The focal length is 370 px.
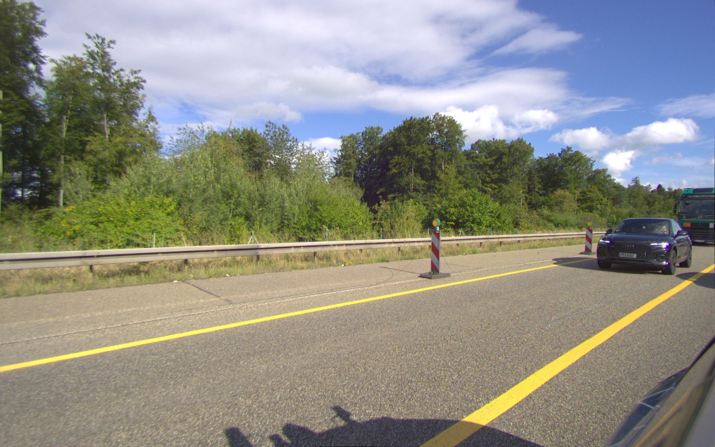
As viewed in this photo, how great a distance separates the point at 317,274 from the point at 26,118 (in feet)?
178

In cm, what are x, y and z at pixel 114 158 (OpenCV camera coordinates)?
(-2183, -535, 3380)

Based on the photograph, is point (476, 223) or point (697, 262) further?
point (476, 223)

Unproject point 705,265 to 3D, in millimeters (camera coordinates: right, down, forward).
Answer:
(11787, 1502, 12370)

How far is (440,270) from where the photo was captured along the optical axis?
34.5 feet

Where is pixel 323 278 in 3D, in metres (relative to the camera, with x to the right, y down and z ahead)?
(-0.71, 1.39, 9.04)

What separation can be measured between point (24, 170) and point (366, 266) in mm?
69091

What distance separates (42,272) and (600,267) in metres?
15.1

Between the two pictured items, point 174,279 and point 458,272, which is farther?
point 458,272

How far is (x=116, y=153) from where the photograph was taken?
35210mm

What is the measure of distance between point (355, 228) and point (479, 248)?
7.56 m

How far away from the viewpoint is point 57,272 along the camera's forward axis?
8.22 meters

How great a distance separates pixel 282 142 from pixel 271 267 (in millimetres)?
46695

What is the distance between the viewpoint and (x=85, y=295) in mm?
6856

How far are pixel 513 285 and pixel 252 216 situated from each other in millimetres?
20896

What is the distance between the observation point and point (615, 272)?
34.8 feet

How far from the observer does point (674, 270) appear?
1057 centimetres

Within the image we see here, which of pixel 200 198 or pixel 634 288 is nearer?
pixel 634 288

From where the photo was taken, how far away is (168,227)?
16834 mm

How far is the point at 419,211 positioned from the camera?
29.8 meters

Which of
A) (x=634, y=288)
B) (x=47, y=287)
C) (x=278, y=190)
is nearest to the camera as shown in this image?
(x=47, y=287)

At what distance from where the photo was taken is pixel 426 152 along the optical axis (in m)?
78.9

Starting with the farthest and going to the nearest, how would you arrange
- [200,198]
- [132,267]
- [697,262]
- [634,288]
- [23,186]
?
[23,186] > [200,198] > [697,262] > [132,267] > [634,288]
